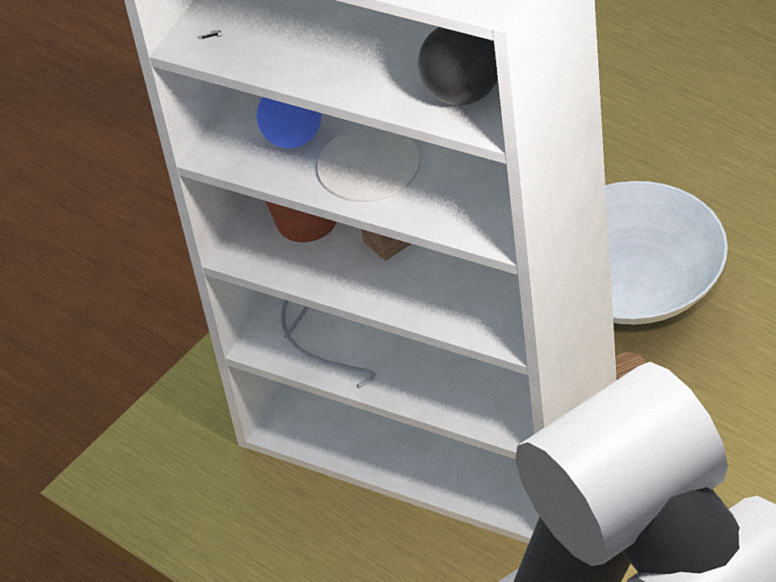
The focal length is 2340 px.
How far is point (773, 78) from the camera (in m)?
2.630
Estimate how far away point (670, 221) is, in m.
2.472
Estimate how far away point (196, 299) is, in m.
3.754
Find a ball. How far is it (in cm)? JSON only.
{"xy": [457, 66], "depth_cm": 183.4}
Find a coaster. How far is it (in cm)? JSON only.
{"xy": [368, 164], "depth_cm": 203.1}
